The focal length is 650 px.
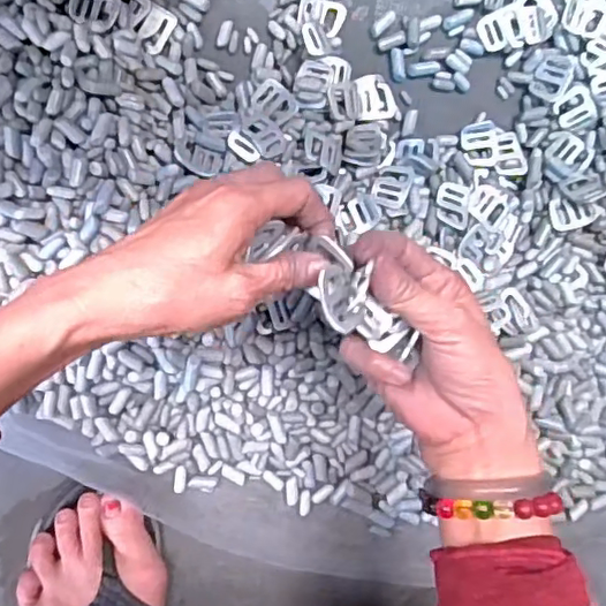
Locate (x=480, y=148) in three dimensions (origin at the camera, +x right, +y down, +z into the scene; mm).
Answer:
(132, -116, 489)

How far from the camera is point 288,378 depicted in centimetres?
46.6

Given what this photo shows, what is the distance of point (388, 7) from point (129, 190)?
0.233 m

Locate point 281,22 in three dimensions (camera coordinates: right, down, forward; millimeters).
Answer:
(-15, -200, 457)

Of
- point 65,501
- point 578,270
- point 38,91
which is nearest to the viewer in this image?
point 38,91

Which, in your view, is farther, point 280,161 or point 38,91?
point 280,161

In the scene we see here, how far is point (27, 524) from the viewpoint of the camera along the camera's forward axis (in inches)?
18.13

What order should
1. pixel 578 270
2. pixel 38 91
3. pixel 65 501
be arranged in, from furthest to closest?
1. pixel 578 270
2. pixel 65 501
3. pixel 38 91

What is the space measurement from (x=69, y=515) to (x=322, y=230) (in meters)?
0.276

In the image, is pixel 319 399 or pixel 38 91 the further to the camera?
pixel 319 399

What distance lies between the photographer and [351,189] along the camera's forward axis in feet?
1.547

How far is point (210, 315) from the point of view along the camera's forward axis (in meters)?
0.282

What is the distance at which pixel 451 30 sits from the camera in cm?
47.9

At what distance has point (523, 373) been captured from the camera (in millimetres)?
488

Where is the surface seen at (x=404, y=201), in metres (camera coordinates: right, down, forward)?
(0.072, -0.073, 0.468)

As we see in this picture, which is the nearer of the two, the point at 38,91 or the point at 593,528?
the point at 38,91

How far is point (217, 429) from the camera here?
0.471 metres

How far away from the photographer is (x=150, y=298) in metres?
0.270

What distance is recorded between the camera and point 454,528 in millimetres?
341

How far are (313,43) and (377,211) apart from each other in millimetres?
126

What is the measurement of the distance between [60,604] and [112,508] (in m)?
0.066

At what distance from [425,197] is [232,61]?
17.1cm

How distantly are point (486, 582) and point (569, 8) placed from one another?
399mm
